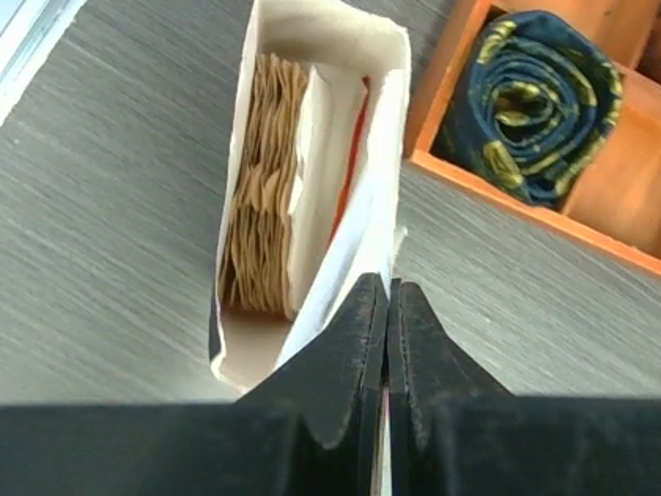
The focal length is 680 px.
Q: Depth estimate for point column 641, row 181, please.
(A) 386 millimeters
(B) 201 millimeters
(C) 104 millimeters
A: A
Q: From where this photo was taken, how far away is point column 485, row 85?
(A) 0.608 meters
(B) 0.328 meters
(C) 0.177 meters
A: B
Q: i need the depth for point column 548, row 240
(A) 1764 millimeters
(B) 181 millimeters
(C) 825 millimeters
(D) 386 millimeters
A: D
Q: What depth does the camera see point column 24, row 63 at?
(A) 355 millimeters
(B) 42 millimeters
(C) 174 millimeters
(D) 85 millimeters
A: A
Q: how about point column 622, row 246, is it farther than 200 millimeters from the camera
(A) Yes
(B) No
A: A
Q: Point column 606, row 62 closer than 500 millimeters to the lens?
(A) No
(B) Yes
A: B
